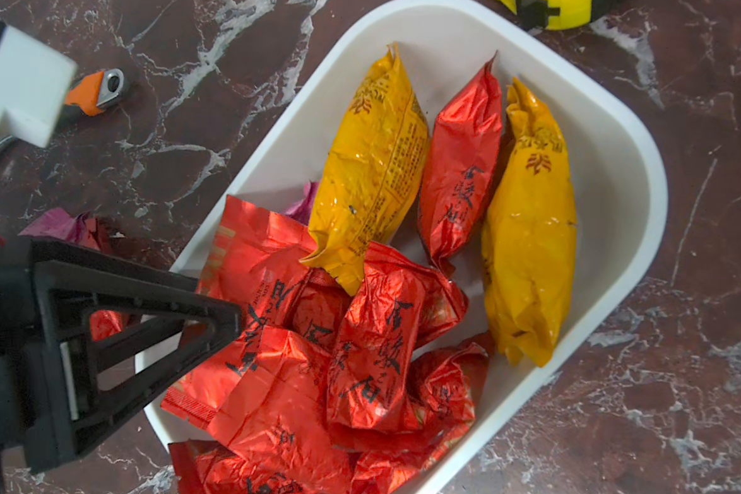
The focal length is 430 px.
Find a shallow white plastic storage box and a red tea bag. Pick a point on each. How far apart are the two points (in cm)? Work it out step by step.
Shallow white plastic storage box: at (448, 32), depth ~ 19.5 cm
Red tea bag: at (469, 127), depth ~ 19.5 cm
Difference in the image plane ~ 4.1 cm
Depth difference = 19.5 - 19.5 = 0.0 cm
Distance = sqrt(difference in the image plane**2 + depth difference**2) = sqrt(4.1**2 + 0.0**2) = 4.1 cm
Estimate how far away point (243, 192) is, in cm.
21.9
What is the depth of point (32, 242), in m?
0.177
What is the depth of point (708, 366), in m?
0.201
